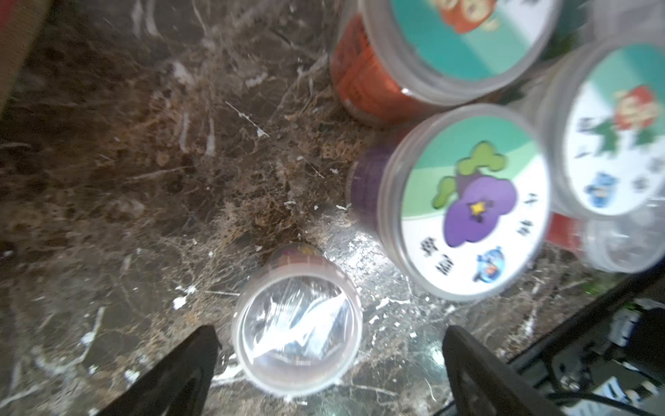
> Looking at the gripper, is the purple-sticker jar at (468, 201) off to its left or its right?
Confirmed: right.
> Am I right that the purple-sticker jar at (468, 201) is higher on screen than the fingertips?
Yes.
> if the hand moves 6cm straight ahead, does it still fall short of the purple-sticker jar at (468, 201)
No.
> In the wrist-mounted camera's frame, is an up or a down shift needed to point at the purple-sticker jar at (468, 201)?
Up in the wrist-cam view.
